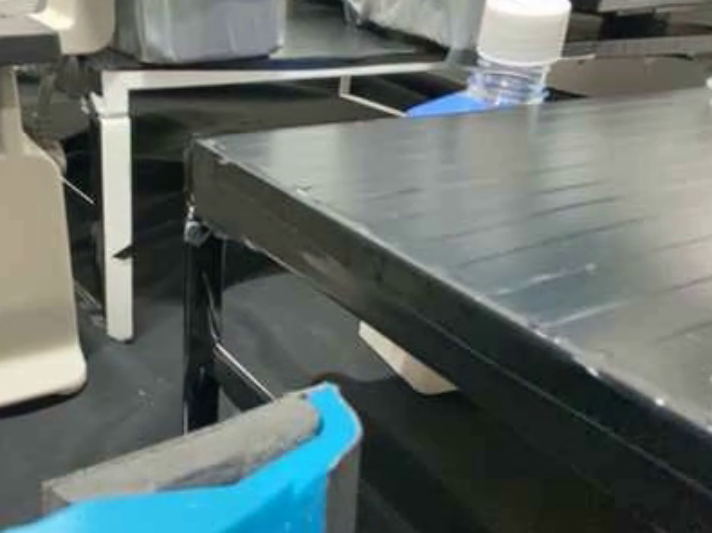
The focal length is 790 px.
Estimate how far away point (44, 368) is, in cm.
40.3
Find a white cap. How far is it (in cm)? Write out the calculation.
Position in the image: (525, 22)
Opposite edges: (484, 19), (565, 36)
Apparent size = sqrt((565 - 484)^2 + (36 - 19)^2) = 83 px
Actual size: about 3.8 cm
Depth = focal length * actual size / apparent size = 790 * 3.8 / 83 = 36.2 cm
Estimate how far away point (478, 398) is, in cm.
18.7
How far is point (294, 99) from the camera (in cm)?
94.5
